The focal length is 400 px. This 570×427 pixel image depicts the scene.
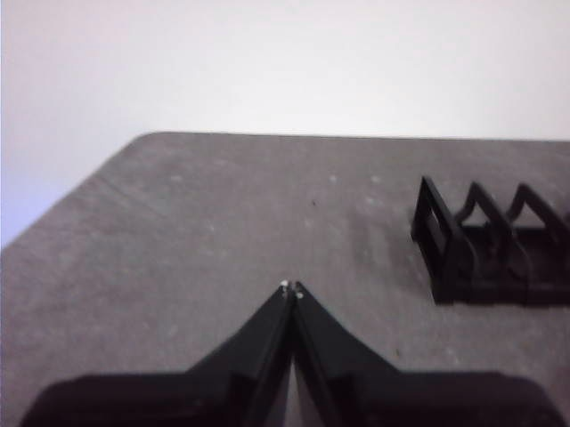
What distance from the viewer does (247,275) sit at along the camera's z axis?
0.41 m

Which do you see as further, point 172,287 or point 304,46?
point 304,46

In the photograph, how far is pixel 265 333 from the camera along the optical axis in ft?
0.31

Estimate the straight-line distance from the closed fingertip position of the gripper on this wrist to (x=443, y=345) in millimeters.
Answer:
251

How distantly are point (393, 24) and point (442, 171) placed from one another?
26.7 cm

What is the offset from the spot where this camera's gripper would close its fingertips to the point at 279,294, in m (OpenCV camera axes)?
(-0.004, -0.003, -0.014)

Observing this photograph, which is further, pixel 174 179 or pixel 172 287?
pixel 174 179

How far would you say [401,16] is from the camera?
682mm

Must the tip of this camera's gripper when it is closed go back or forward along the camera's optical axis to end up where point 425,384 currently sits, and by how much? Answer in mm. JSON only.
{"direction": "back", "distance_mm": 78}

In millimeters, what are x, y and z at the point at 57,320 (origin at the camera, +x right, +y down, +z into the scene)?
(-204, 93, 354)

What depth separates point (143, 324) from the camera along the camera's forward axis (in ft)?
1.15

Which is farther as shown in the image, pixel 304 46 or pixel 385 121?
pixel 385 121

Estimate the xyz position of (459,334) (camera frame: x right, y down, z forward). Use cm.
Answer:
(14.2, 10.3, 34.5)

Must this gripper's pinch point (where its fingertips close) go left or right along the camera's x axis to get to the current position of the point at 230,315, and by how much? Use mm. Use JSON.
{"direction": "left", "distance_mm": 55}

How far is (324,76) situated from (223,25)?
7.70 inches

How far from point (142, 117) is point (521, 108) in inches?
27.87

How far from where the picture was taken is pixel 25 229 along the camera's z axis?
1.583 feet

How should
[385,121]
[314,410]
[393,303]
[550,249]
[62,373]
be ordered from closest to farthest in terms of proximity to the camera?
[314,410]
[62,373]
[393,303]
[550,249]
[385,121]

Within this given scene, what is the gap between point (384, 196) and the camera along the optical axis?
0.56m

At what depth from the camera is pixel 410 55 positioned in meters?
0.71

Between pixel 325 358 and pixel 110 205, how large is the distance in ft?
1.69

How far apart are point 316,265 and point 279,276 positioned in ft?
0.14

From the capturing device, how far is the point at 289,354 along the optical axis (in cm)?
11.2

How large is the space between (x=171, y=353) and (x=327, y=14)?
59.9cm

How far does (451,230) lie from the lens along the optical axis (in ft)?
1.15

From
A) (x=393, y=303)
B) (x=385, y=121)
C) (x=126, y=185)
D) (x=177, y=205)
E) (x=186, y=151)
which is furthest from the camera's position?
(x=385, y=121)

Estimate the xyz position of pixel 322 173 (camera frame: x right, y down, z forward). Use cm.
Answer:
(4.8, -6.4, 62.8)
